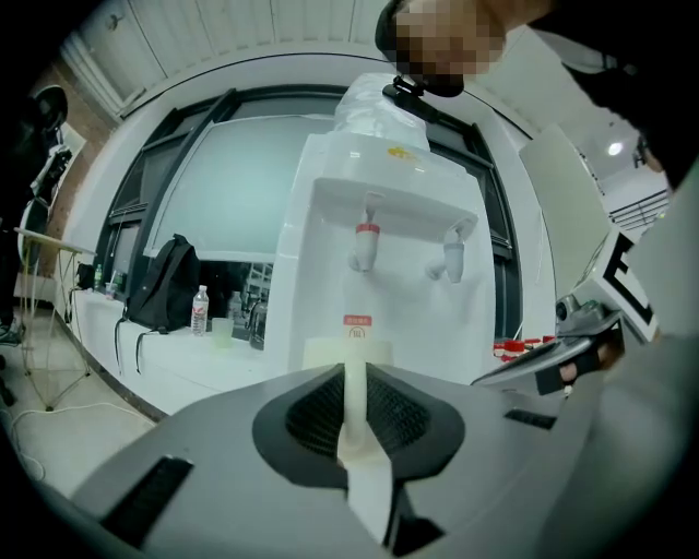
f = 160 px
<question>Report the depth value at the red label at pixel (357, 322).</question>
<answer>Somewhere near 7.6 in.</answer>
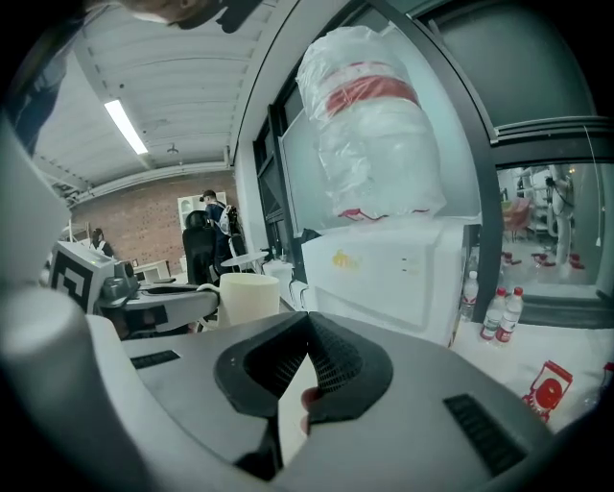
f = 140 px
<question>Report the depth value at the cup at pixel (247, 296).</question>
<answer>Somewhere near 5.9 in.</answer>
